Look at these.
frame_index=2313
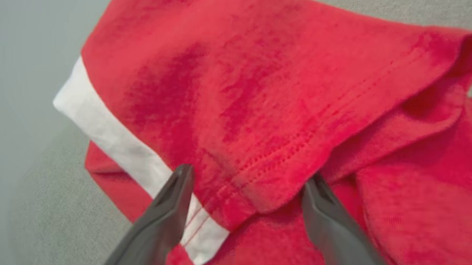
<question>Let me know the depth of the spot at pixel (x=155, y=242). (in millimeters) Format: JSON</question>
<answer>{"estimate_mm": 72}</answer>
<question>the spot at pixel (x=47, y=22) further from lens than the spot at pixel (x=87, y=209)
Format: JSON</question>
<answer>{"estimate": true}</answer>
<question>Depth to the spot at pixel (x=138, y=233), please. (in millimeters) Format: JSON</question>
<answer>{"estimate_mm": 74}</answer>
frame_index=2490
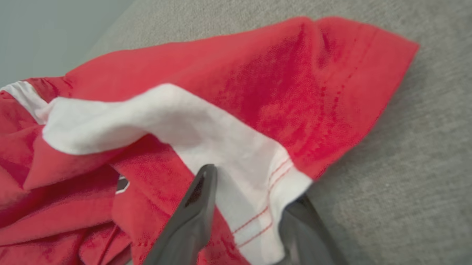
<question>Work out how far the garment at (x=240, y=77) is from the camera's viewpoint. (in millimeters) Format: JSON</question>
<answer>{"estimate_mm": 98}</answer>
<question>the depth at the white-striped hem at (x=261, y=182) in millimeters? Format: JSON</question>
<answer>{"estimate_mm": 101}</answer>
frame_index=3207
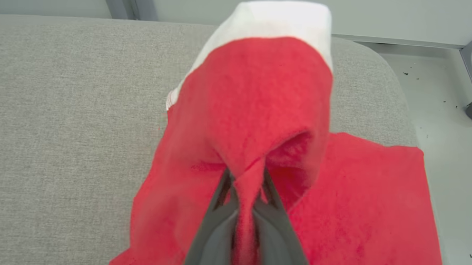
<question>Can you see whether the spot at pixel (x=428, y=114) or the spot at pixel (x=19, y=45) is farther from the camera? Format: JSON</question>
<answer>{"estimate": "spot at pixel (x=428, y=114)"}</answer>
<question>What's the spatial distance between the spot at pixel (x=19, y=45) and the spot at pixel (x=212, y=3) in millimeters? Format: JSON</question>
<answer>{"estimate_mm": 442}</answer>
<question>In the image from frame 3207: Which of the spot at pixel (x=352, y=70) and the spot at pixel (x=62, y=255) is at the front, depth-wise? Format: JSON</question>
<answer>{"estimate": "spot at pixel (x=62, y=255)"}</answer>
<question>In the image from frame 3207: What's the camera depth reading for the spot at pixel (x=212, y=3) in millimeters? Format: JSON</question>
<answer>{"estimate_mm": 627}</answer>
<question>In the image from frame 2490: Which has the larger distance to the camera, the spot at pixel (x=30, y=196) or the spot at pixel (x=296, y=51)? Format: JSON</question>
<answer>{"estimate": "spot at pixel (x=30, y=196)"}</answer>
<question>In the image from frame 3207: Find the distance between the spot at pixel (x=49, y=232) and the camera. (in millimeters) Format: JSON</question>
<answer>{"estimate_mm": 197}</answer>
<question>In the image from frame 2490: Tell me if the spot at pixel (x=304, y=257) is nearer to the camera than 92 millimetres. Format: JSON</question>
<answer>{"estimate": true}</answer>
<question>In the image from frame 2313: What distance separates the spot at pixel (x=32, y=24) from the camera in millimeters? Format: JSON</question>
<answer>{"estimate_mm": 563}</answer>
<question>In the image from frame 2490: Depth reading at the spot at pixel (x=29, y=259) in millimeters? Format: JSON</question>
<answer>{"estimate_mm": 131}</answer>
